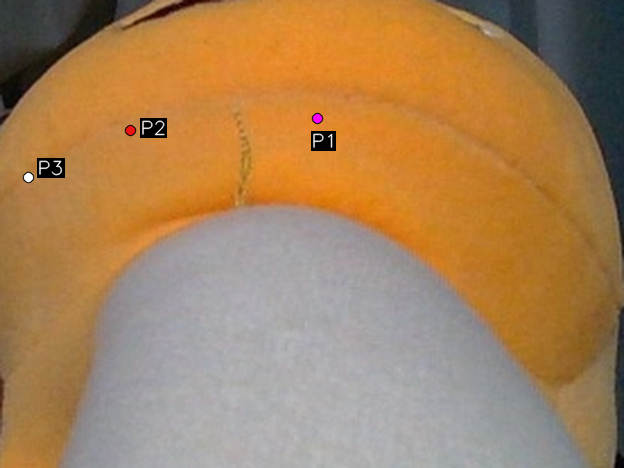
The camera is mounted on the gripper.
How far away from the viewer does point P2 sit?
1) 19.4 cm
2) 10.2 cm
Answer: 2)
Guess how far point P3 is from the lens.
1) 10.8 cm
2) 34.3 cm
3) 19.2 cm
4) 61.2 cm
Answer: 1)
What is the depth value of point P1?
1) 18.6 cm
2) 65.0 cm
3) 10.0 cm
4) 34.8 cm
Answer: 3)
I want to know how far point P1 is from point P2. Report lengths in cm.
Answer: 2.1 cm
